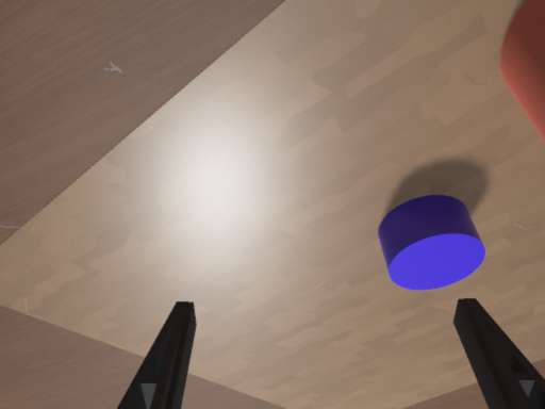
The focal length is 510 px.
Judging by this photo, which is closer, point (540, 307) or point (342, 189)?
point (342, 189)

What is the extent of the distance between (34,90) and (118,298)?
12.6 centimetres

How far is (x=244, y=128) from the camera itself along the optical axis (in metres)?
0.182

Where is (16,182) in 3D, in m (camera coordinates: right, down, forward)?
(-0.097, -0.008, 0.193)

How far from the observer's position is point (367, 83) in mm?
172

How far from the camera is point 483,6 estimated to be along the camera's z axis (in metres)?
0.155

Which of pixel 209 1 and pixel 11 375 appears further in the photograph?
pixel 11 375

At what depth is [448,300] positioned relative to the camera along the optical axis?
286mm

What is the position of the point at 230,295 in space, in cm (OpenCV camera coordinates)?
(-2.2, 4.7, 26.3)

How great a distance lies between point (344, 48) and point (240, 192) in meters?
0.073

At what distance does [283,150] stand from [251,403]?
0.248 metres

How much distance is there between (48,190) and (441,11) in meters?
0.154

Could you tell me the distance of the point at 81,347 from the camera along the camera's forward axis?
0.292 m

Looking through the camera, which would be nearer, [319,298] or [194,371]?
[319,298]

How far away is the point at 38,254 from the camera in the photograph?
0.226 m

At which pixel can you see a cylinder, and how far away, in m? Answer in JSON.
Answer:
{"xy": [430, 243], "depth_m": 0.207}

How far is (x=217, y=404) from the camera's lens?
1.216 feet

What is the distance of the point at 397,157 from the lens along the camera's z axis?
199 mm
